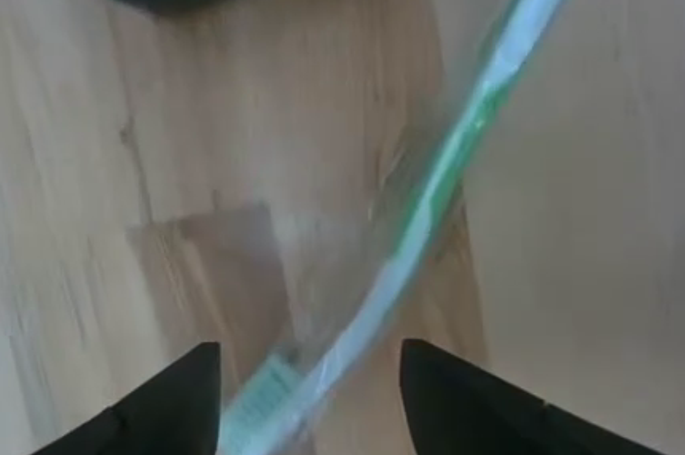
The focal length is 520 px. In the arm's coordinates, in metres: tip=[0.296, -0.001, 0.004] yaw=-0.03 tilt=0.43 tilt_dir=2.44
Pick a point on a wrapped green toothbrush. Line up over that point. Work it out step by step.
Wrapped green toothbrush: pixel (394, 250)
Going straight down, the gripper lands at: (331, 347)
Error right in the picture ~ 0.014 m
Error up in the picture ~ 0.022 m
Picture right, in the arm's axes = (cos(yaw), sin(yaw)) = (cos(-0.03), sin(-0.03)) = (1.000, -0.030)
Picture up, in the arm's axes = (-sin(yaw), cos(yaw)) = (0.030, 1.000)
Move = error right * picture right + error up * picture up = 0.014 * (1.000, -0.030) + 0.022 * (0.030, 1.000) = (0.015, 0.022) m
Goal = tip + move = (0.296, -0.001) + (0.015, 0.022) = (0.311, 0.021) m
Length of the move = sqrt(0.015**2 + 0.022**2) = 0.027 m
Lined up already (within 0.02 m)? 0.027 >= 0.02, so no
